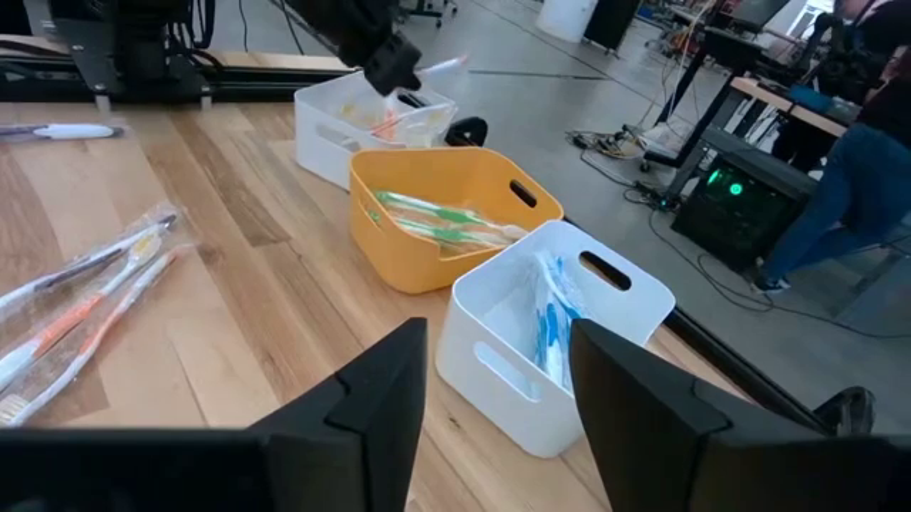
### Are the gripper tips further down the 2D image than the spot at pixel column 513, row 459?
No.

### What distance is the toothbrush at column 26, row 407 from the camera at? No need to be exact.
Depth: 26 cm.

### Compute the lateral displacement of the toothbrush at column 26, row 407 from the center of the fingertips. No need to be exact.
My estimate is 26 cm to the left.

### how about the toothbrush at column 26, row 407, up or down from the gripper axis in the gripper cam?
Camera frame says down.

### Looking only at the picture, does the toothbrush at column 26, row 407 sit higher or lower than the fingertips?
In the picture, the toothbrush at column 26, row 407 appears lower than the fingertips.

